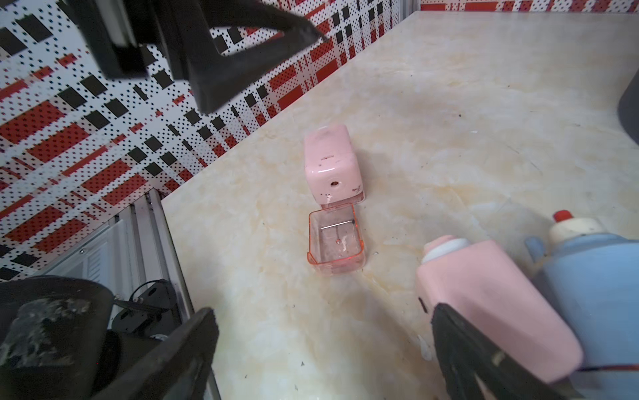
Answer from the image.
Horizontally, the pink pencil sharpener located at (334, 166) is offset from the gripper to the right.
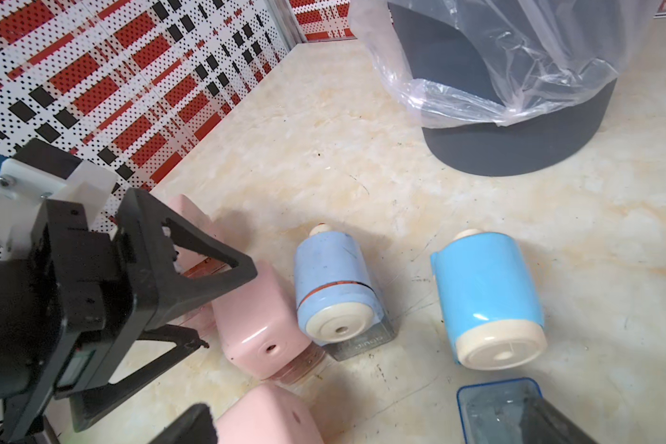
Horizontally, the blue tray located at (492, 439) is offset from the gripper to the right.
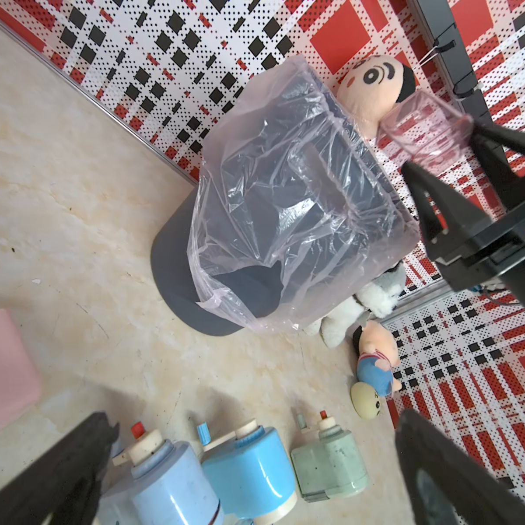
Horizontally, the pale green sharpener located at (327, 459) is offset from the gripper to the right.
